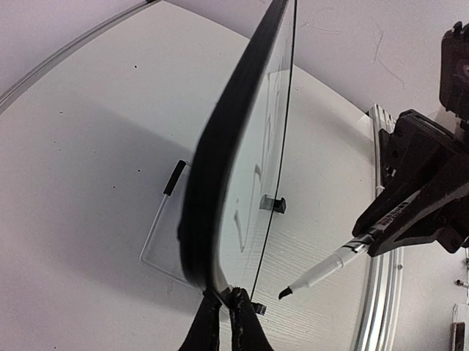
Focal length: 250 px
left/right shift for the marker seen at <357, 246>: right: 6.5 cm
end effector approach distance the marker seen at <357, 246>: 2.1 cm
